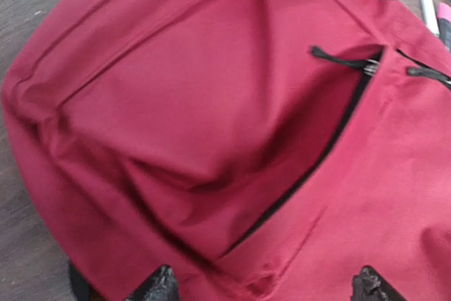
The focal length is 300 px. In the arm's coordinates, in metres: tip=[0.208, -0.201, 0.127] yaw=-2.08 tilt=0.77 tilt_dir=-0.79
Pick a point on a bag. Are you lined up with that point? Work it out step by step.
Bag: pixel (250, 133)
Where the gripper would land, going straight down: (233, 259)
Offset right in the image ≈ 0.011 m
Offset up in the image ≈ 0.079 m
Image right, in the arm's axes = (cos(yaw), sin(yaw)) = (cos(-2.08), sin(-2.08)) = (-0.487, -0.873)
Image up, in the arm's axes = (-sin(yaw), cos(yaw)) = (0.873, -0.487)
Move = offset right × image right + offset up × image up = 0.011 × (-0.487, -0.873) + 0.079 × (0.873, -0.487) = (0.064, -0.048) m
New position = tip + move = (0.208, -0.201) + (0.064, -0.048) = (0.272, -0.249) m
Distance to move = √(0.064² + (-0.048)²) = 0.080 m
Lined up (within 0.02 m)? 0.080 ≥ 0.02, so no
